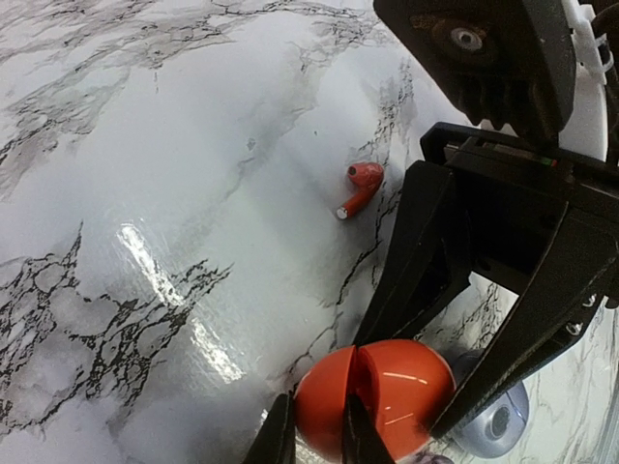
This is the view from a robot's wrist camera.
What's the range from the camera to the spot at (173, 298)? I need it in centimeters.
10.6 centimeters

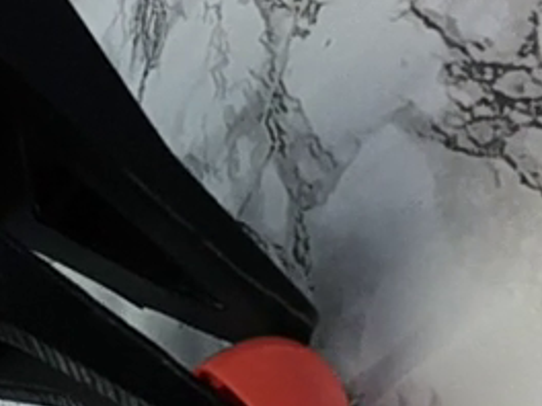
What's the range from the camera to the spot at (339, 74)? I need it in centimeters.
16.6 centimeters

